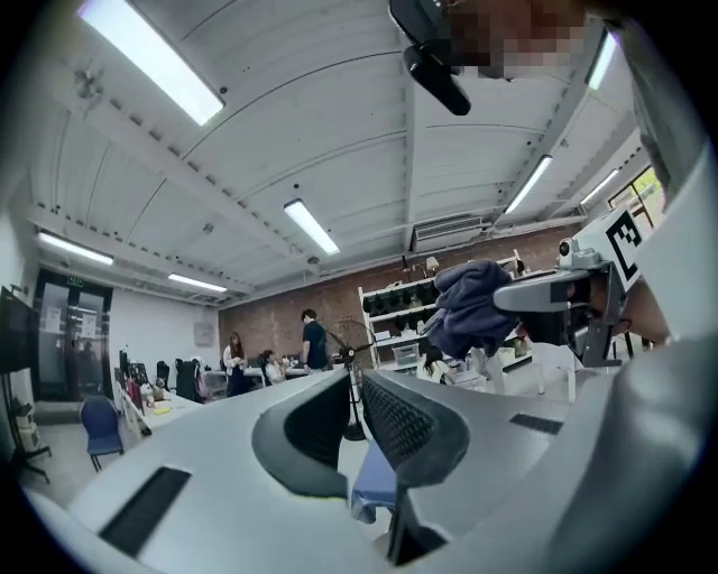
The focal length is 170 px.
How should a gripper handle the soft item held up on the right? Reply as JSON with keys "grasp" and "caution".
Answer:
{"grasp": "pinch a fold or loose edge between the jaws", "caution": "keep loose folds from snagging in the mechanism"}
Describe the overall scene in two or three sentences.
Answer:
A wide fisheye view from a gripper looks across a bright indoor workspace with a white ceiling and strip lights. A second gripper at right holds up a crumpled dark cloth. People, desks, shelves and a brick wall are in the background.
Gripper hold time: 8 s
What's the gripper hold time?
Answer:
8 s
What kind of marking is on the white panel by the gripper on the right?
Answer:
black and white square fiducial tag
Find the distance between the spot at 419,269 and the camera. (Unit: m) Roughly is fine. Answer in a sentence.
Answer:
I'd say 3.0 m.
